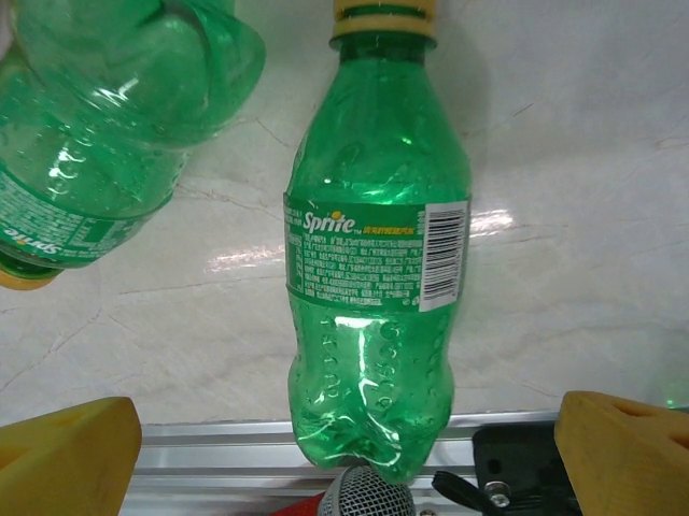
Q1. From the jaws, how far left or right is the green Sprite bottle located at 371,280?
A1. 0.7 cm to the right

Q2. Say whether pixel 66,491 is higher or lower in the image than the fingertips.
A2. lower

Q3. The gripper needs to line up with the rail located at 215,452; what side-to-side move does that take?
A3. 7.9 cm to the left

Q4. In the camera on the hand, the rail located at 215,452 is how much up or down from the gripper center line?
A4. 15.1 cm down

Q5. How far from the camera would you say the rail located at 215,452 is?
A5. 26.1 cm

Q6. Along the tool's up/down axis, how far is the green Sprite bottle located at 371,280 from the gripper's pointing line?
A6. 1.6 cm up

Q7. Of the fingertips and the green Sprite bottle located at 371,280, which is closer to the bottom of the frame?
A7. the fingertips

